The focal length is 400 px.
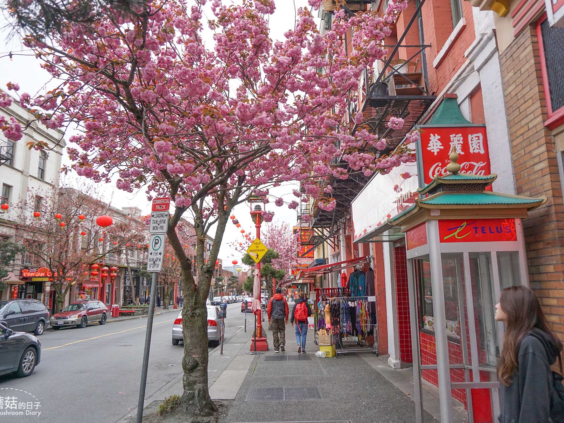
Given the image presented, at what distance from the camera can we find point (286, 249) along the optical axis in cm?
4362

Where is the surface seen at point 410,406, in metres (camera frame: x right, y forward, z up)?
(2.01, 6.23, -3.03)

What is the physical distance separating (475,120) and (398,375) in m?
5.37

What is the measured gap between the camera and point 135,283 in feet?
175

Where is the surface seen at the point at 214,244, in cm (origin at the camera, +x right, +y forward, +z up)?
(-117, 693, -58)

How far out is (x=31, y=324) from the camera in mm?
18303

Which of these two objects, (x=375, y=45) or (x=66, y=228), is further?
(x=66, y=228)

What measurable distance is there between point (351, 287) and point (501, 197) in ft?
29.2

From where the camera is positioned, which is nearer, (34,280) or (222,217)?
(222,217)

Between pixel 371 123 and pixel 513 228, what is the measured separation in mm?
4872

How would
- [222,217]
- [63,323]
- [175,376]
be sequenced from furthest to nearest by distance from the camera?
[63,323]
[175,376]
[222,217]

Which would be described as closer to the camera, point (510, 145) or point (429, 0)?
point (510, 145)

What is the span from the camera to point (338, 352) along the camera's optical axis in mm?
10874

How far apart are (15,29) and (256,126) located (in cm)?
347

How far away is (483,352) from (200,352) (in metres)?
4.09

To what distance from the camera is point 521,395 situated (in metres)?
2.63

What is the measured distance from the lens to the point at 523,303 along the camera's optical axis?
275 centimetres

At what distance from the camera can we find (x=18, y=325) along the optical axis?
17491mm

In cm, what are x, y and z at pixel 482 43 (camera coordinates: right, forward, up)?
(275, 548, 231)

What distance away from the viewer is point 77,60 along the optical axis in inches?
203

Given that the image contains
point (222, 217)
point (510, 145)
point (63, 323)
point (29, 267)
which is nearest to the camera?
point (510, 145)

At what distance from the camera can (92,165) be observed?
7135 millimetres

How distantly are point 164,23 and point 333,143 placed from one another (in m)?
5.03
